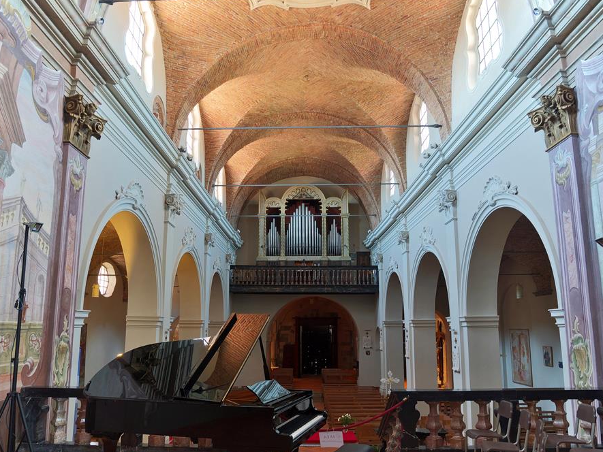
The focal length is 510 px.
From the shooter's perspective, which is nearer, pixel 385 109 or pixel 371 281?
pixel 385 109

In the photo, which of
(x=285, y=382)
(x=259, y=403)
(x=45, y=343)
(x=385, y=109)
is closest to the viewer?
(x=259, y=403)

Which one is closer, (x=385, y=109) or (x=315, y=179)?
(x=385, y=109)

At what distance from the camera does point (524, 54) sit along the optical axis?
6557mm

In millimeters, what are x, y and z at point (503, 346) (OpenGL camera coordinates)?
(6496, -3884, -16335)

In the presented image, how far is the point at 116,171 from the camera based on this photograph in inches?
309

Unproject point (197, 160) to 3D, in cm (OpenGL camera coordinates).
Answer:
(-282, 177, -1397)

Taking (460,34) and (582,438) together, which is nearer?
(582,438)

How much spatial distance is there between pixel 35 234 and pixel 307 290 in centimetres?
1478

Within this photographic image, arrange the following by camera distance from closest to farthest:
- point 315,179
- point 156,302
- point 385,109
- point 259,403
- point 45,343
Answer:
point 259,403 < point 45,343 < point 156,302 < point 385,109 < point 315,179

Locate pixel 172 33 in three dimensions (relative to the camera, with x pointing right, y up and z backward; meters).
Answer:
(-2.53, 3.78, -10.08)

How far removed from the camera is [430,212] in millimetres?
11860

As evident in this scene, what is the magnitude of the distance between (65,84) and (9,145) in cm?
152

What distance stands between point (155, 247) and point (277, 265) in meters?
12.5

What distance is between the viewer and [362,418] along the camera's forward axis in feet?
42.0

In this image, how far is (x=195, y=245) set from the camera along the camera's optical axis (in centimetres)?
1333

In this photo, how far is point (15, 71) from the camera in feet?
16.5

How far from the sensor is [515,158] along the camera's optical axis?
737 centimetres

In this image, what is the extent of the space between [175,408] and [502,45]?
729cm

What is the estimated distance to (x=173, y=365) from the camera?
198 inches

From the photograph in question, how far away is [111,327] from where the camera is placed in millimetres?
16604

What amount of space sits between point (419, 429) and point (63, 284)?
26.1 feet

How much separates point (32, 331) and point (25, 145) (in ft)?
6.37
